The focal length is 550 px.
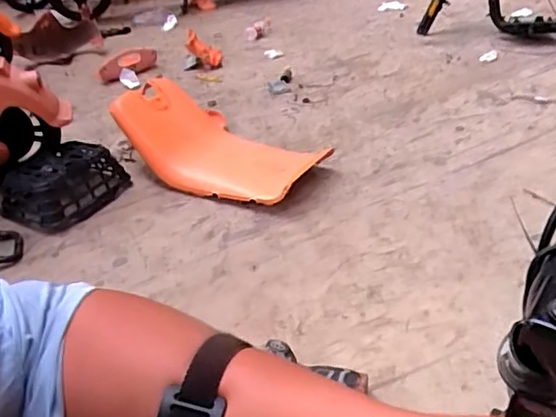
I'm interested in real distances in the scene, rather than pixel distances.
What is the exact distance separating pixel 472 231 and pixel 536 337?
1208 mm

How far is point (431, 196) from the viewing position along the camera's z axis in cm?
157.1

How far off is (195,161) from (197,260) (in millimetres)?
487

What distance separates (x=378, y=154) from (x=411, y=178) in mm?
186

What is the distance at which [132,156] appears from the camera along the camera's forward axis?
6.008ft

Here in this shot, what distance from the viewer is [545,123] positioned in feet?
6.375

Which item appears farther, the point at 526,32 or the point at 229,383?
the point at 526,32

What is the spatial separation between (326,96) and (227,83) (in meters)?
0.423

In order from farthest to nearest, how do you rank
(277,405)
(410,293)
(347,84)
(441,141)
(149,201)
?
(347,84) > (441,141) > (149,201) > (410,293) > (277,405)

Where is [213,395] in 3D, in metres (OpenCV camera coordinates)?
(-0.036, 0.105, 0.308)

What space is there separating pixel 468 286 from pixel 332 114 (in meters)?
1.063

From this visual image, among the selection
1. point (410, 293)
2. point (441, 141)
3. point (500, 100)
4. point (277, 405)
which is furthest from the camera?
point (500, 100)

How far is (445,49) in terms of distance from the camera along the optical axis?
2.584 metres

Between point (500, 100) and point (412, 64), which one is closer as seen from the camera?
point (500, 100)

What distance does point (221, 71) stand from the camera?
95.41 inches

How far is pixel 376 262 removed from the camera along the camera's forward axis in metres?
1.331

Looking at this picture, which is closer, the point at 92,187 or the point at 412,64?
the point at 92,187

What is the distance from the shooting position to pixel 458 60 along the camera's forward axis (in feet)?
8.192

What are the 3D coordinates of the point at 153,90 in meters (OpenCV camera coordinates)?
(-0.395, -0.376, 1.733)

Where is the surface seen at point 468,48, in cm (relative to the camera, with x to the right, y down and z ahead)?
(90.2, -76.2, 266.4)

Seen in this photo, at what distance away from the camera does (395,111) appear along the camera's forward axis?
207.4 centimetres

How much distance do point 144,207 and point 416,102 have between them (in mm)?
1143

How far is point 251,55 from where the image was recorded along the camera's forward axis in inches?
110.46
